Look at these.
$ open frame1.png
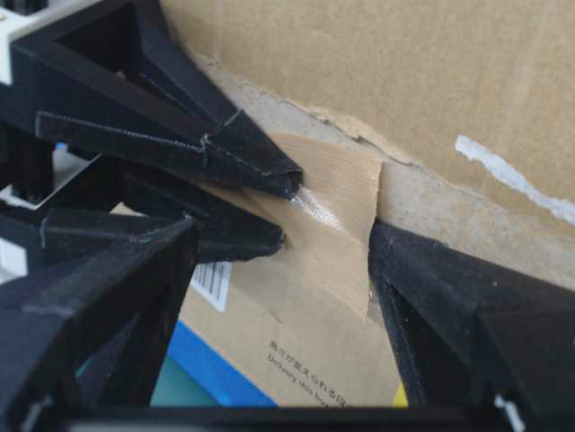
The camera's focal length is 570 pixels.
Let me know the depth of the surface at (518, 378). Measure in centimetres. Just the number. 6.4
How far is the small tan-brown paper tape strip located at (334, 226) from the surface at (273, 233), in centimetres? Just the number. 1.9
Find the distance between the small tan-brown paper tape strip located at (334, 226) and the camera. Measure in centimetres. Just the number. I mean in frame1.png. 14.2
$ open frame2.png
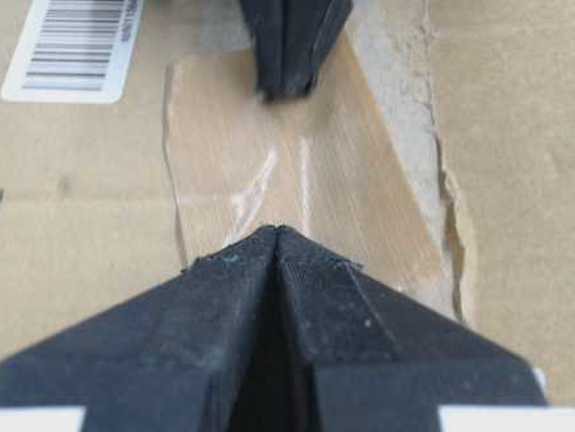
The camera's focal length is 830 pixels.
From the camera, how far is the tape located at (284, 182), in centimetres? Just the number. 15.2
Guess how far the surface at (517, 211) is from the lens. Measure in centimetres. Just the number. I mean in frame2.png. 14.6
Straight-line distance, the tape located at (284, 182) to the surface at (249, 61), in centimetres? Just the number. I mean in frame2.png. 3.0
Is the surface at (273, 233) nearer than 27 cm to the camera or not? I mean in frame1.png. yep
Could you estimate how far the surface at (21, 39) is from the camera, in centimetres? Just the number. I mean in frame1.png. 11.9
